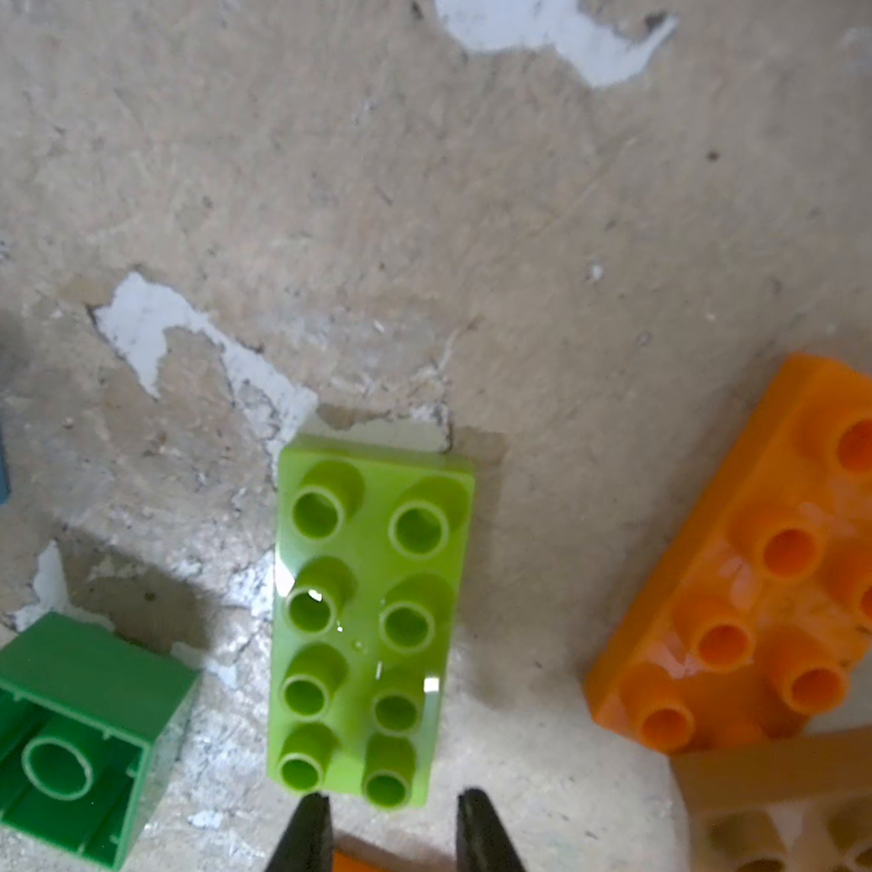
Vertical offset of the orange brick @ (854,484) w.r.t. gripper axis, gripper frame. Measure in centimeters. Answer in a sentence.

For the arm to point straight at the orange brick @ (854,484), its up/down shift in the gripper's own frame is 5.4 centimetres up.

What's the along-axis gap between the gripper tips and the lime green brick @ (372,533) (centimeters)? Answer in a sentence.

The fingertips would come level with the lime green brick @ (372,533) after a forward move of 1.8 centimetres.

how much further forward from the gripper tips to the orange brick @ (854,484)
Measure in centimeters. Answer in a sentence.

Along the tool axis, the orange brick @ (854,484) sits beyond the tool tip by 1.1 centimetres.

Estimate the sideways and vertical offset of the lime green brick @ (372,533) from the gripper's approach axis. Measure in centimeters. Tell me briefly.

It's 0.3 centimetres left and 4.2 centimetres up.

